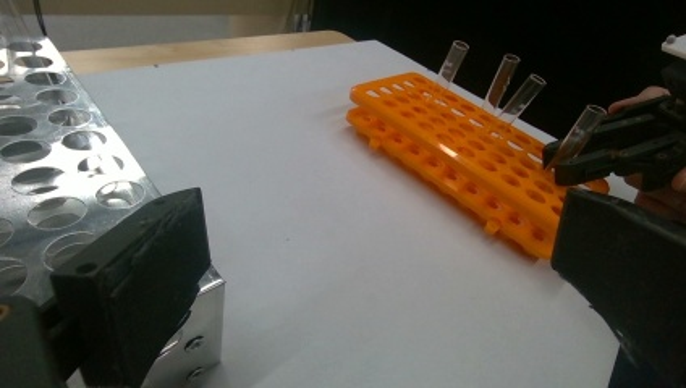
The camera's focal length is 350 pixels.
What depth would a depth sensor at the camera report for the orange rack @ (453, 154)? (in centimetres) 30.6 centimetres
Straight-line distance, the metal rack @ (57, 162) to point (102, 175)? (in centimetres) 2.1 centimetres
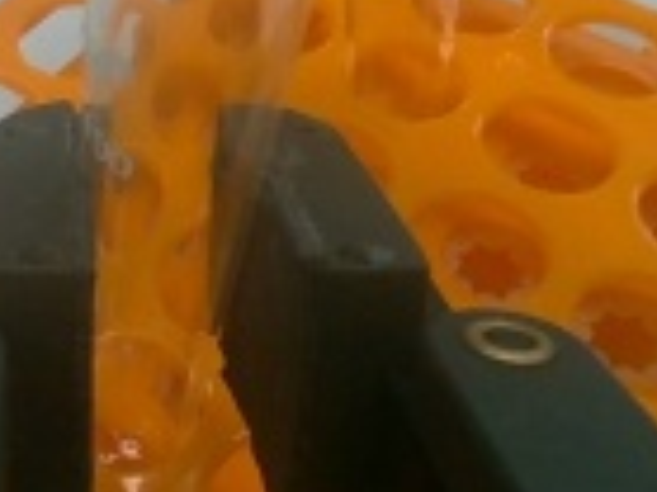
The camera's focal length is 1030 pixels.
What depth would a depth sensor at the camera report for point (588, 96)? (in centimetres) 16.0 centimetres
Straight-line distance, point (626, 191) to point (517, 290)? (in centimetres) 2.1 centimetres
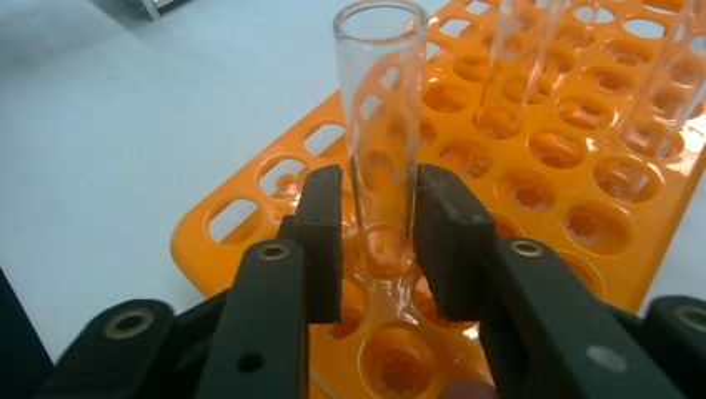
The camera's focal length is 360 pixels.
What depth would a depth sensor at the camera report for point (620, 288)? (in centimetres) 9.5 centimetres
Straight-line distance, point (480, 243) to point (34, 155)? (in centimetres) 26.3 centimetres
